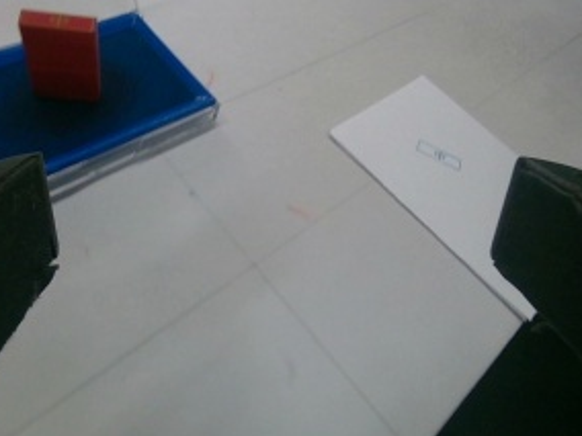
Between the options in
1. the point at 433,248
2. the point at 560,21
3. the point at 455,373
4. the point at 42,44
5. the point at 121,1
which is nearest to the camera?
the point at 42,44

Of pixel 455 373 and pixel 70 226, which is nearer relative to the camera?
pixel 70 226

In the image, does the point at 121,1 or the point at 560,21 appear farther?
the point at 560,21

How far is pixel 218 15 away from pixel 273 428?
0.266 m

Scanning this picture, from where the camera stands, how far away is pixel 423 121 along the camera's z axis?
30.9 centimetres

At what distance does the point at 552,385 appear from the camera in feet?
0.764

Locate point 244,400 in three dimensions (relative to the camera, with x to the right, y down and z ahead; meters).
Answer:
(-0.019, 0.075, 0.184)

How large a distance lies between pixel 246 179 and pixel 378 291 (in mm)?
90

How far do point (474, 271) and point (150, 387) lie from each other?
0.591 ft

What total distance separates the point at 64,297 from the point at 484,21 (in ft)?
1.325

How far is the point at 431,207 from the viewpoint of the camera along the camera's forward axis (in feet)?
0.887

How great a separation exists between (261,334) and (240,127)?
0.122 meters

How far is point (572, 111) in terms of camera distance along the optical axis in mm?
369

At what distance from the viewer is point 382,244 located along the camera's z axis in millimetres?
246

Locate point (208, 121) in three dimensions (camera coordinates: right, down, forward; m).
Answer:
(-0.048, -0.056, 0.252)

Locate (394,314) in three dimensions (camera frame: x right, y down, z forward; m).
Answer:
(0.050, 0.047, 0.226)

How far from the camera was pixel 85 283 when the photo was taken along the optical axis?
7.35 inches

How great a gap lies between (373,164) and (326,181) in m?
0.035

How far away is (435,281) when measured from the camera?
0.244 metres

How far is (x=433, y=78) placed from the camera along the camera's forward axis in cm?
33.9

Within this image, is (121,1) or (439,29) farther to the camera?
(439,29)

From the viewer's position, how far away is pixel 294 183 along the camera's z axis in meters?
0.250

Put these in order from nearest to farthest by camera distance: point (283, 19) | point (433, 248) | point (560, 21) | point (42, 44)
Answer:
point (42, 44), point (433, 248), point (283, 19), point (560, 21)
